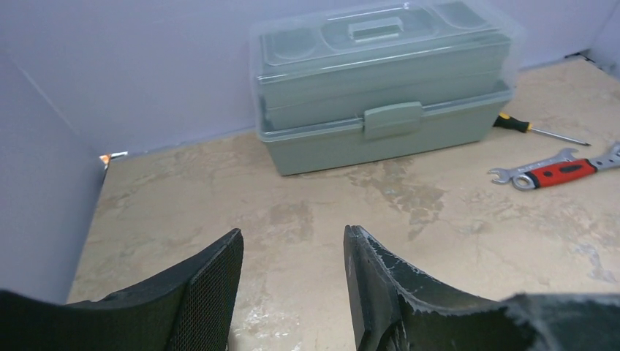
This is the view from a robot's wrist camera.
[request] how far away is pixel (172,322) from the camera in this shot
Roughly is fine.
[reply] 7 cm.
[request] If I'm looking through this camera, how far away is pixel (29,204)? Roughly is fine.
[reply] 49 cm.
[request] Could you estimate how far pixel (221,110) is from the camera? Roughly is fine.
[reply] 68 cm.
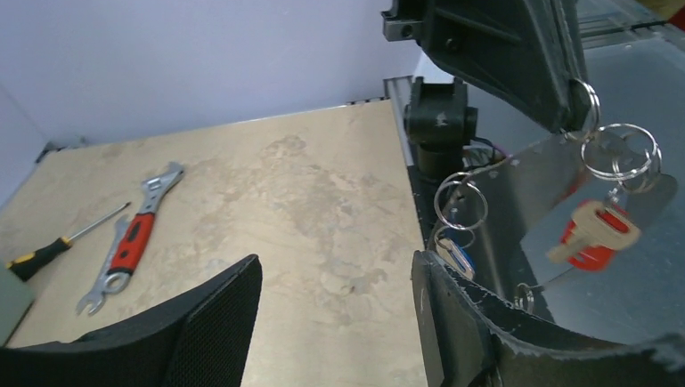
[request] how far away is pixel (46,108) from the camera in this shot
Roughly is fine.
[reply] 81 cm.
[request] If I'm looking through this camera, how far away is pixel (156,76)? Roughly is fine.
[reply] 76 cm.
[request] Could you estimate how far pixel (20,333) is from the camera? Roughly is fine.
[reply] 50 cm.
